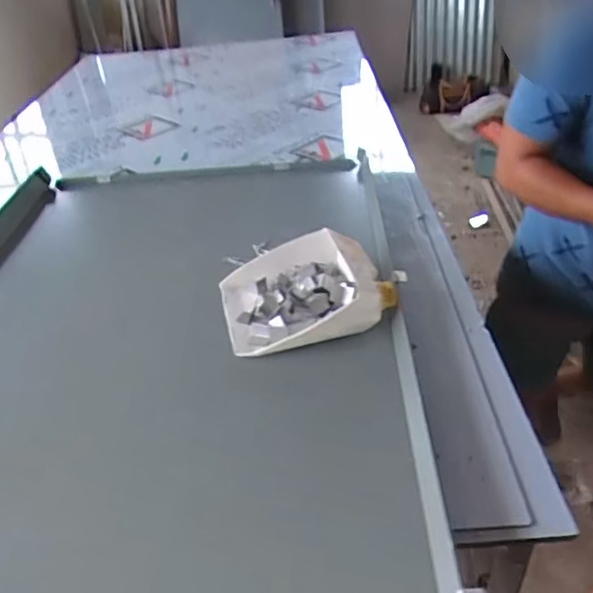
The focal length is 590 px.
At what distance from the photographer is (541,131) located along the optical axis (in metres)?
1.070

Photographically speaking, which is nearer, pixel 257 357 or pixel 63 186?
pixel 257 357

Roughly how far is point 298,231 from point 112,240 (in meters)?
0.463

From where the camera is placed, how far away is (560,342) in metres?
1.293

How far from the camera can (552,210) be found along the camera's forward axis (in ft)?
3.604

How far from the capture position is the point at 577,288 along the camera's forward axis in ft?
4.001

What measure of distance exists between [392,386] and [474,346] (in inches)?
6.95

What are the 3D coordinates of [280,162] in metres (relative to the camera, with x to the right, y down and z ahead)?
(-0.040, -0.338, 1.486)

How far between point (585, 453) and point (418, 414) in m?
1.216

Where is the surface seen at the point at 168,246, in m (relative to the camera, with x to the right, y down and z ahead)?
(-0.313, -0.123, 1.449)

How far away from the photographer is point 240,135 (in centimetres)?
172.5

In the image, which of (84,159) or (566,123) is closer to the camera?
(566,123)

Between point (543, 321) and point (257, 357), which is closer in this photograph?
point (257, 357)

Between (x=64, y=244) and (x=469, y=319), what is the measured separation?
0.960 m

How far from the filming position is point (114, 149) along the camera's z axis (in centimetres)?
169.1

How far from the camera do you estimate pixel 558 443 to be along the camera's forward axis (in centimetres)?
173.8

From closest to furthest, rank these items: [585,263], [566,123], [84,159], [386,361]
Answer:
1. [386,361]
2. [566,123]
3. [585,263]
4. [84,159]

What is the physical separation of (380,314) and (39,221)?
0.898 meters

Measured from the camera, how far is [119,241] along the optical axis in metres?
1.414

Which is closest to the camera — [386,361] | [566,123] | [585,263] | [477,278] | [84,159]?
[386,361]

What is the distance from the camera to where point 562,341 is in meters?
1.296

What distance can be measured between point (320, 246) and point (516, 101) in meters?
0.434

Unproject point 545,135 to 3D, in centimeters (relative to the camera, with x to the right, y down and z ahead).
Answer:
(45.8, -29.6, 107.7)
